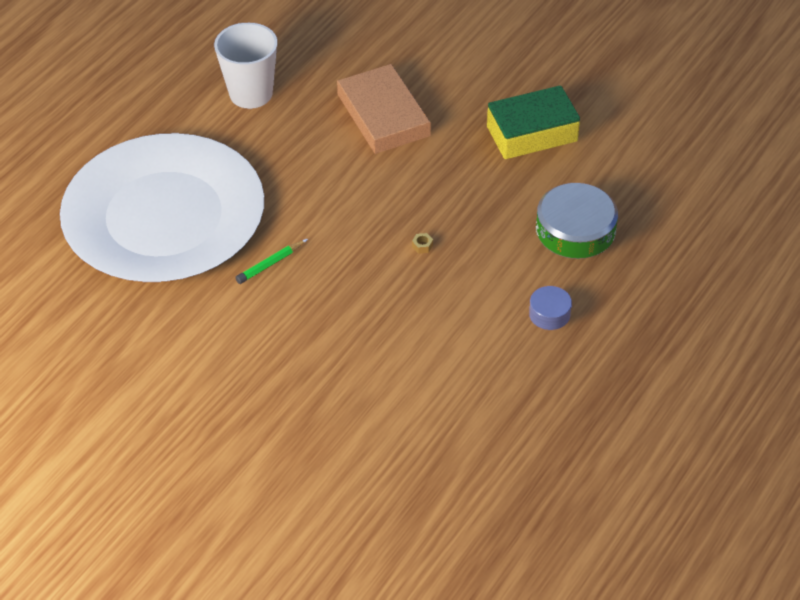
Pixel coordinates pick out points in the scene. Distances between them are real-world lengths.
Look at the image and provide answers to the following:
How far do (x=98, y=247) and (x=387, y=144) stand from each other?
34.1 cm

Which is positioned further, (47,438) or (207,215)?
(207,215)

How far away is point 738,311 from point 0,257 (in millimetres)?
776

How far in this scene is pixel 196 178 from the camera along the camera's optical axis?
1825 mm

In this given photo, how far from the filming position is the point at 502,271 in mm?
1738

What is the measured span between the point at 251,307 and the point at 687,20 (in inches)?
26.33

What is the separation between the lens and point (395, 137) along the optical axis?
1.846 m

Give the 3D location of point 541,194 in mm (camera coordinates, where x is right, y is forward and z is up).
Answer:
(155, 1809, 115)

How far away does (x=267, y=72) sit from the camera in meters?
1.864

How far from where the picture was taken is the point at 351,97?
1878mm

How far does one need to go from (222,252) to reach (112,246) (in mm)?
120

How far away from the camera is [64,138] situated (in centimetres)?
187.3

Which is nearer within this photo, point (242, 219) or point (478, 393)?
point (478, 393)

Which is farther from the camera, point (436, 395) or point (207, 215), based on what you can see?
point (207, 215)

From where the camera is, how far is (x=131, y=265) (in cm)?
173.3

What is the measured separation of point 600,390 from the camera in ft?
5.371

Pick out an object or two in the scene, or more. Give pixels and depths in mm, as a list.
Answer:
- pencil (268, 262): 1738 mm
- sponge (533, 122): 1828 mm

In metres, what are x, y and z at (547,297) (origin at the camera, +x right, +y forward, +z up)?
(0.150, 1.688, 0.003)
